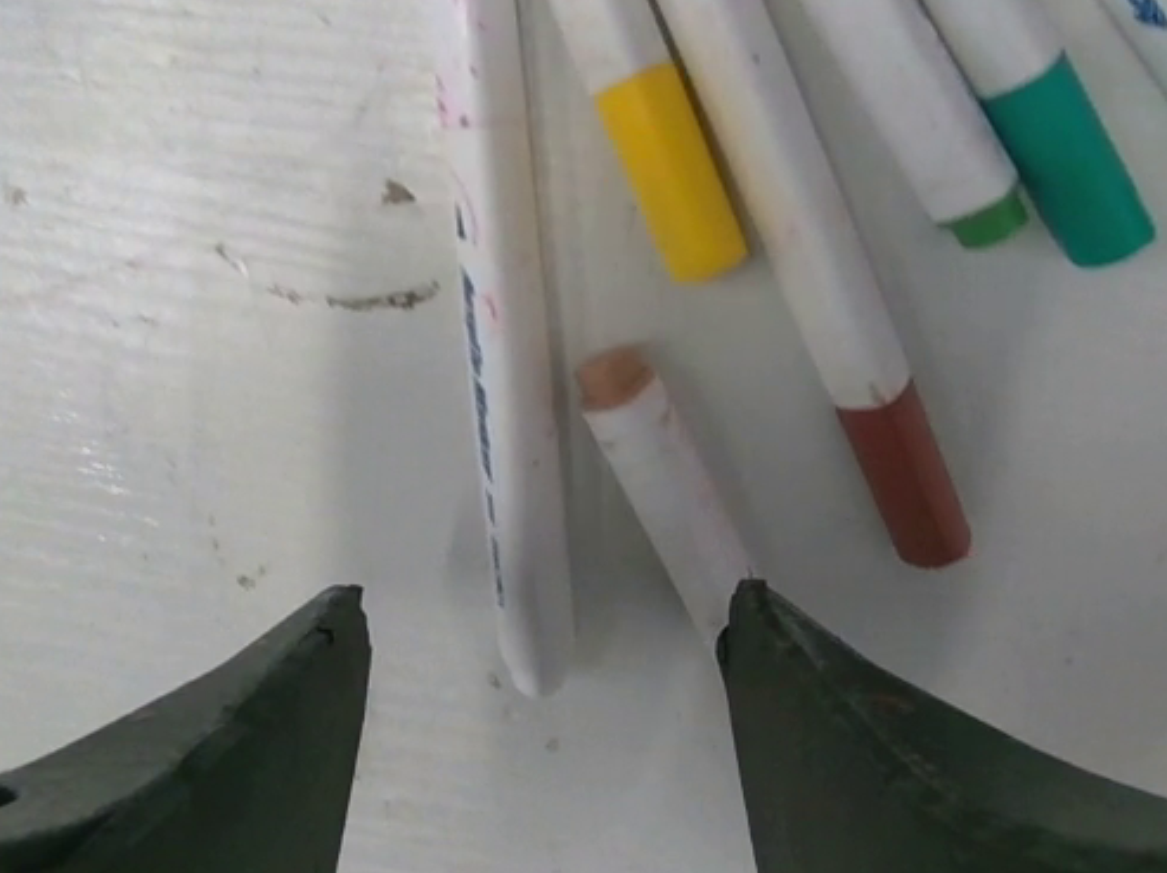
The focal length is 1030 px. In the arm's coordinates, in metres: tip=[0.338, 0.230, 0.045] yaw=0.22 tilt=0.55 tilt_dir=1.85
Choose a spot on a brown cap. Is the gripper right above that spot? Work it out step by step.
Brown cap: pixel (888, 434)
Where the gripper would land: (552, 548)
Error right in the image ≈ 0.052 m
Error up in the image ≈ 0.022 m
Image right, in the arm's axes = (cos(yaw), sin(yaw)) = (cos(0.22), sin(0.22)) = (0.976, 0.218)
Image up, in the arm's axes = (-sin(yaw), cos(yaw)) = (-0.218, 0.976)
Move = error right * image right + error up * image up = 0.052 * (0.976, 0.218) + 0.022 * (-0.218, 0.976) = (0.046, 0.033) m
Target = tip + move = (0.338, 0.230) + (0.046, 0.033) = (0.384, 0.263) m
Distance to move = sqrt(0.046^2 + 0.033^2) = 0.057 m
Lined up (within 0.02 m)? 0.057 >= 0.02, so no
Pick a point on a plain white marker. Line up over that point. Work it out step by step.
Plain white marker: pixel (479, 72)
Where the gripper would land: (552, 548)
Error right in the image ≈ -0.010 m
Error up in the image ≈ 0.075 m
Image right, in the arm's axes = (cos(yaw), sin(yaw)) = (cos(0.22), sin(0.22)) = (0.976, 0.218)
Image up, in the arm's axes = (-sin(yaw), cos(yaw)) = (-0.218, 0.976)
Move = error right * image right + error up * image up = -0.010 * (0.976, 0.218) + 0.075 * (-0.218, 0.976) = (-0.026, 0.071) m
Target = tip + move = (0.338, 0.230) + (-0.026, 0.071) = (0.312, 0.301) m
Distance to move = sqrt((-0.026)^2 + 0.071^2) = 0.076 m
Lined up before the move (within 0.02 m)? 0.076 >= 0.02, so no
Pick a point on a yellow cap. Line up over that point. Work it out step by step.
Yellow cap: pixel (645, 102)
Where the gripper would land: (552, 548)
Error right in the image ≈ 0.014 m
Error up in the image ≈ 0.070 m
Image right, in the arm's axes = (cos(yaw), sin(yaw)) = (cos(0.22), sin(0.22)) = (0.976, 0.218)
Image up, in the arm's axes = (-sin(yaw), cos(yaw)) = (-0.218, 0.976)
Move = error right * image right + error up * image up = 0.014 * (0.976, 0.218) + 0.070 * (-0.218, 0.976) = (-0.002, 0.071) m
Target = tip + move = (0.338, 0.230) + (-0.002, 0.071) = (0.336, 0.301) m
Distance to move = sqrt((-0.002)^2 + 0.071^2) = 0.071 m
Lined up before the move (within 0.02 m)? 0.071 >= 0.02, so no
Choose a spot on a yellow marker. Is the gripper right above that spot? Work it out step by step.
Yellow marker: pixel (716, 244)
Where the gripper would land: (552, 548)
Error right in the image ≈ 0.025 m
Error up in the image ≈ 0.051 m
Image right, in the arm's axes = (cos(yaw), sin(yaw)) = (cos(0.22), sin(0.22)) = (0.976, 0.218)
Image up, in the arm's axes = (-sin(yaw), cos(yaw)) = (-0.218, 0.976)
Move = error right * image right + error up * image up = 0.025 * (0.976, 0.218) + 0.051 * (-0.218, 0.976) = (0.013, 0.055) m
Target = tip + move = (0.338, 0.230) + (0.013, 0.055) = (0.351, 0.285) m
Distance to move = sqrt(0.013^2 + 0.055^2) = 0.057 m
Lined up (within 0.02 m)? 0.057 >= 0.02, so no
